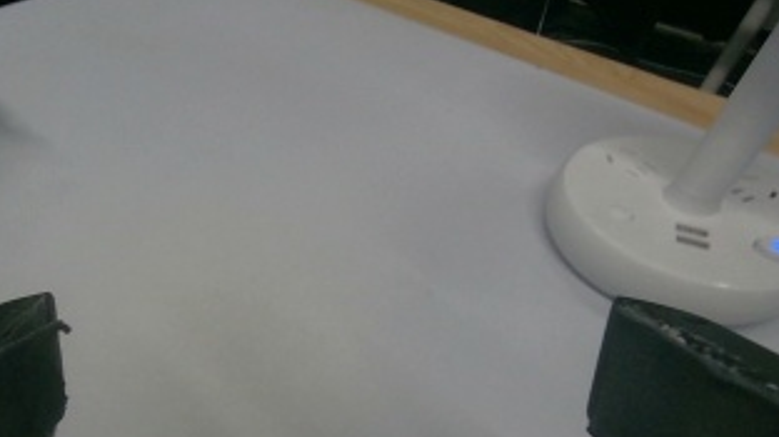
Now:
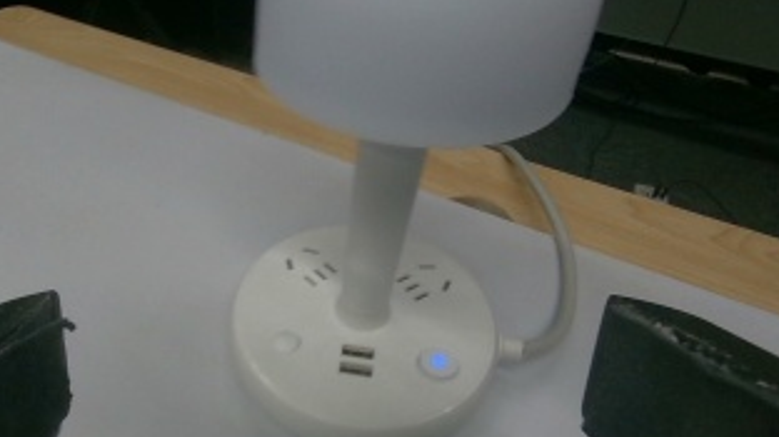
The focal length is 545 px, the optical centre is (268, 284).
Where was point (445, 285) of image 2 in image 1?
[772, 194]
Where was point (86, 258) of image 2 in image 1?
[391, 141]
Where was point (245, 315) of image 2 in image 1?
[576, 189]
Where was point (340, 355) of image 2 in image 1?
[675, 230]
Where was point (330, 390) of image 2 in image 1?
[670, 253]
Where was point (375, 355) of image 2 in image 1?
[710, 235]
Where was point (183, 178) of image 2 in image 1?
[467, 92]
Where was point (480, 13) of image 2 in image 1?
out of view
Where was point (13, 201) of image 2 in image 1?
[317, 90]
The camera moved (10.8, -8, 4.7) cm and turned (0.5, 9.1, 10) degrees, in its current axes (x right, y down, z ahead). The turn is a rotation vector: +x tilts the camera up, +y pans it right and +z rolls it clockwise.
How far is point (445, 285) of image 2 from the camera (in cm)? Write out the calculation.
In image 1: (772, 194)
Lens distortion: small
Without the rotation = (772, 194) rotated by (-0.5, -9.1, -10) degrees = (611, 140)
Parallax in x = 611 - 445 = 166 px
Pixels from centre = 611 - 268 = 343 px
Depth = (focal length × move right - pixels from centre × move ahead) / parallax = (545 × 10.8 - 343 × 4.7) / 166 = (5886 - 1612.1) / 166 = 4273.9 / 166 = 25.7 cm
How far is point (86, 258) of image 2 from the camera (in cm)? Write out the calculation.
In image 1: (391, 141)
Lens distortion: small
Without the rotation = (391, 141) rotated by (-0.5, -9.1, -10) degrees = (277, 137)
Parallax in x = 277 - 86 = 191 px
Pixels from centre = 277 - 268 = 9 px
Depth = (focal length × move right - pixels from centre × move ahead) / parallax = (545 × 10.8 - 9 × 4.7) / 191 = (5886 - 42.3) / 191 = 5843.7 / 191 = 30.6 cm
